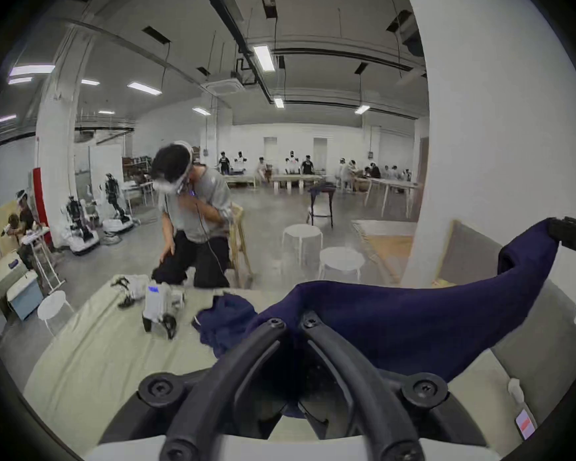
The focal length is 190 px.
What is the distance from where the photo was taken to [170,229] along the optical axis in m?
1.08

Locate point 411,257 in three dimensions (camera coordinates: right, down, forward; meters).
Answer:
(0.976, 0.212, 1.278)

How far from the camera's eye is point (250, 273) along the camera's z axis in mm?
1747

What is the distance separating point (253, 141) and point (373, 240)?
6.89m

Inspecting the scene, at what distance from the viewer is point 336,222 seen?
11.164 ft

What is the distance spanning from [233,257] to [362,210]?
381.3 centimetres

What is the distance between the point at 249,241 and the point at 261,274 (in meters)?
0.83

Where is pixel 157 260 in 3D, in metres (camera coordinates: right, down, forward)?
(-1.620, 0.364, 1.971)

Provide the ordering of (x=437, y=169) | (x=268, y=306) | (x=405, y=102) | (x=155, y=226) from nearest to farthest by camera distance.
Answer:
(x=268, y=306)
(x=437, y=169)
(x=155, y=226)
(x=405, y=102)

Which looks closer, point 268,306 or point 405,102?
point 268,306

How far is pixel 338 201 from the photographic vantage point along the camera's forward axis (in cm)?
518.2

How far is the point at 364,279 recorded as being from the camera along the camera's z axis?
170.0 cm

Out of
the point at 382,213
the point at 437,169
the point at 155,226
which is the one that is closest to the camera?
the point at 437,169

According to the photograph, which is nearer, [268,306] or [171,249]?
[268,306]

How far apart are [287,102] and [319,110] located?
142.3cm

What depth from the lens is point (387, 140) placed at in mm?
7008

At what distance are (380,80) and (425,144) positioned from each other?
3.69 m

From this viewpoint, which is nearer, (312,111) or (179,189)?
(179,189)

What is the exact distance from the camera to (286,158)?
25.019 ft

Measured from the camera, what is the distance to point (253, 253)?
225.6 cm

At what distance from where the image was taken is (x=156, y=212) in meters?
4.08

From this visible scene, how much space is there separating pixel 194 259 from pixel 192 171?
534mm

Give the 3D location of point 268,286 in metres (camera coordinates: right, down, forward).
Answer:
(-0.175, 0.508, 1.658)
